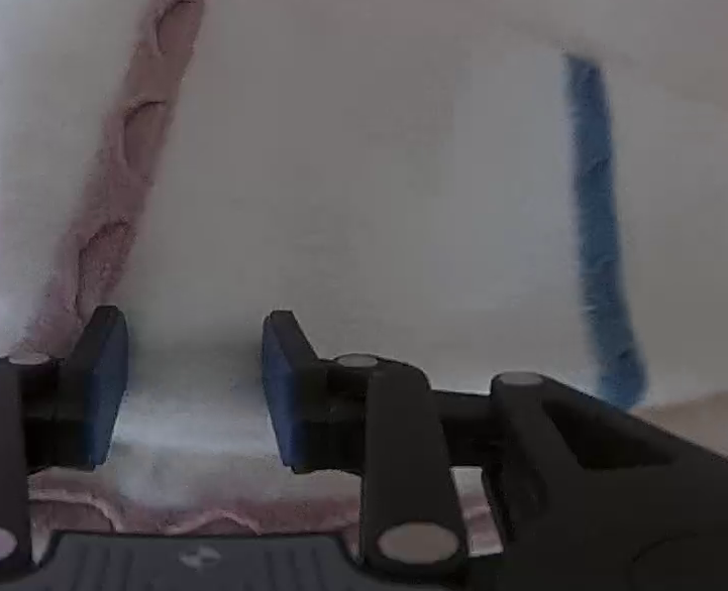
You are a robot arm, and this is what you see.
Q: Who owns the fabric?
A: Can't tell from the photo
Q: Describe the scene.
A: A black two-fingered gripper is held open over pale, whitish fabric. The fabric has a dusky pink scalloped band on the left and along the bottom, and a blue strip on the right. The lighting is dim and the image is a little blurry.
Q: Find out if the spot at column 101, row 338 is farther than 30 centimetres from the camera
A: no
Q: Which has more distance from the camera: the spot at column 617, row 120 or the point near column 366, row 129?
A: the spot at column 617, row 120
Q: How far is it from the spot at column 624, row 79 over to the spot at column 101, row 338? Give it in centimeters.
A: 20.5 centimetres
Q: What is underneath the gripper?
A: Pale fabric with coloured bands
